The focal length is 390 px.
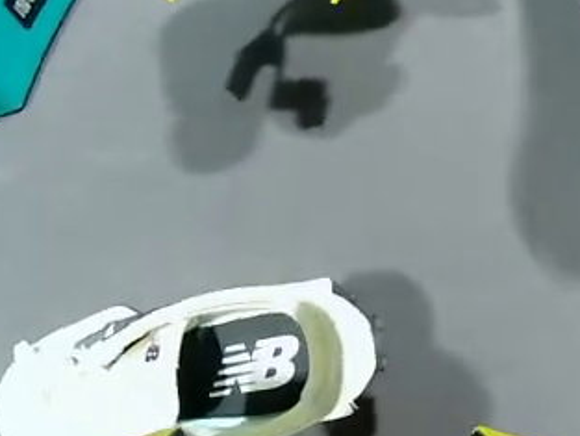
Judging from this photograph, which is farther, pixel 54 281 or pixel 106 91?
pixel 106 91

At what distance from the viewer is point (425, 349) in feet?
0.81

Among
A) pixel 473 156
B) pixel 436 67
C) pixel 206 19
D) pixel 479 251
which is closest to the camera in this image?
pixel 479 251

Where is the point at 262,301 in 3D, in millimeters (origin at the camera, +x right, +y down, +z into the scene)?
(-14, 40, 188)

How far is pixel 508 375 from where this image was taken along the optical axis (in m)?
0.23

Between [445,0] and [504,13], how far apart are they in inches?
2.54

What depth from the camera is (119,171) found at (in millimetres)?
307

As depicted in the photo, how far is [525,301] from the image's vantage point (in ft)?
0.81

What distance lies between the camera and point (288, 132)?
301 mm

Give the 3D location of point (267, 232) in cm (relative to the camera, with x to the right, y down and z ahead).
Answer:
(-1.6, 1.0, 28.0)

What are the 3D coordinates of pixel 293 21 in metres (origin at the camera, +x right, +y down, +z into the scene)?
(-0.002, -0.185, 0.336)

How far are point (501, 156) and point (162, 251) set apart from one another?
27.3 centimetres

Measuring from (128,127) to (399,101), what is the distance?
22.7cm

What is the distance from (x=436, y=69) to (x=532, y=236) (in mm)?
163

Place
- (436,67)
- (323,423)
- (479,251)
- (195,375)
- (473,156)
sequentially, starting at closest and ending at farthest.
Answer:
(195,375) → (323,423) → (479,251) → (473,156) → (436,67)

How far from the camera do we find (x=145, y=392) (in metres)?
0.17

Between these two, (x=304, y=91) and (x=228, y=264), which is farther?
(x=304, y=91)

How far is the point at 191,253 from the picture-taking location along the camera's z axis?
0.922ft

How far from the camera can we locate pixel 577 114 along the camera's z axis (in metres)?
0.29

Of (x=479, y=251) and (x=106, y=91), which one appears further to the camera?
(x=106, y=91)

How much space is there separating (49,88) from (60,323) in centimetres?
24.7

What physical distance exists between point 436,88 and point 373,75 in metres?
0.05

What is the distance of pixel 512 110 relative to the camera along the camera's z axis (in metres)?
0.29
